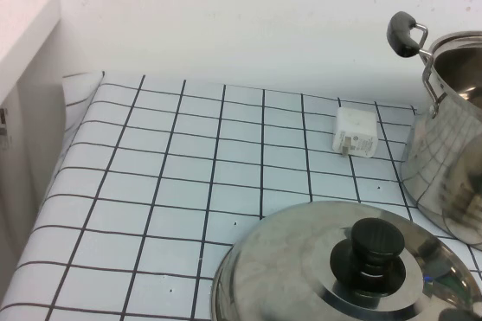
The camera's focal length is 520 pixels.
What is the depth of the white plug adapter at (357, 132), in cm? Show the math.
Actual size ≈ 4.9 cm
Edge pixels: (334, 130), (377, 135)
Size in the image = √((377 - 334)² + (135 - 130)²) = 43 px
Depth = focal length × actual size / size in the image = 520 × 4.9 / 43 = 59.3 cm
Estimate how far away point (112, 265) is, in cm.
40.8
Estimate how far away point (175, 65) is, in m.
0.67
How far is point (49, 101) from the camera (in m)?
0.70
